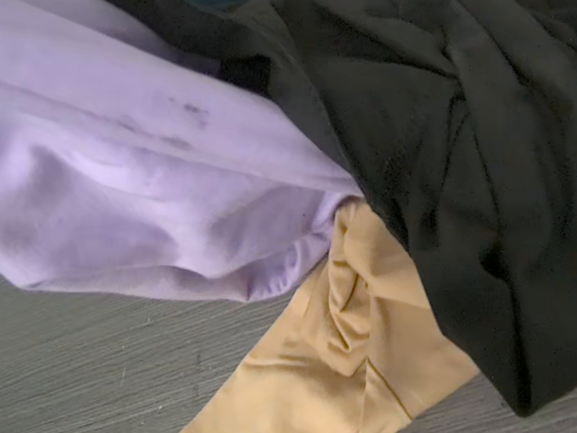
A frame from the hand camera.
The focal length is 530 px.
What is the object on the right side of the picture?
It is a piece of black cloth, possibly a garment.
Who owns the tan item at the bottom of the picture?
Can't tell from the photo.
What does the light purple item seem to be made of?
It seems to be made of soft fabric.
At what distance from the camera does the black cloth at pixel (514, 129) appear?
Approximately 19.0 centimeters.
Can you tell me whether point (41, 348) or point (487, 9) is closer to the camera?
Point (487, 9).
Say the depth of the tan cloth at pixel (322, 416).
Approximately 28.3 centimeters.
Tell me if point (424, 417) is nearer to the camera than 16 centimeters. Return a boolean.
False
